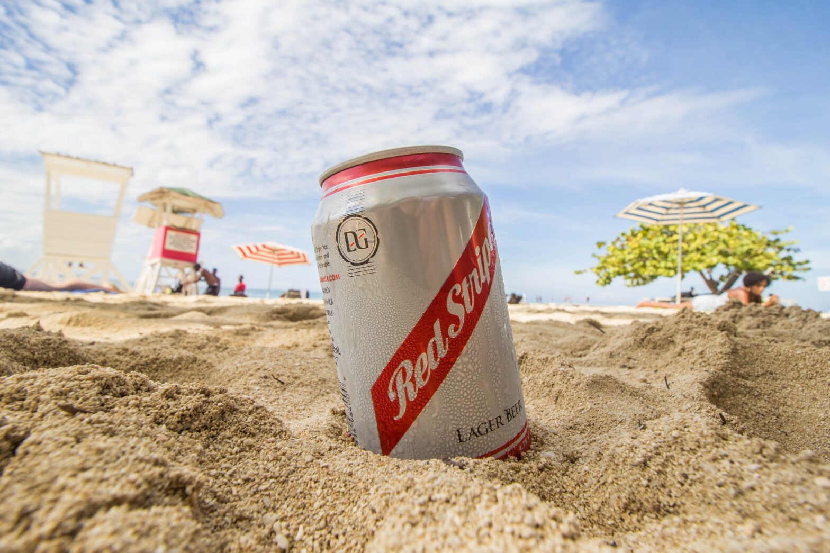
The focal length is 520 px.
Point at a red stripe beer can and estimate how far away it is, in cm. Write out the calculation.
Position in the image: (418, 308)
Edge pixels: (381, 154), (453, 455)
Size in pixels = √((453 - 381)² + (455 - 154)²) = 309 px
Actual size ≈ 11.1 cm
Distance from the camera = focal length × actual size / size in pixels = 520 × 11.1 / 309 = 18.7 cm
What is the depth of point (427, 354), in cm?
18.3
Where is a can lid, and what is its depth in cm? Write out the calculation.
Position in the image: (388, 155)
Edge pixels: (319, 175), (461, 150)
Size in pixels = √((461 - 319)² + (175 - 150)²) = 144 px
Actual size ≈ 5.4 cm
Distance from the camera = focal length × actual size / size in pixels = 520 × 5.4 / 144 = 19.5 cm
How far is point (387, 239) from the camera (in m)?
0.182
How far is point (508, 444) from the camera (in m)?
0.191
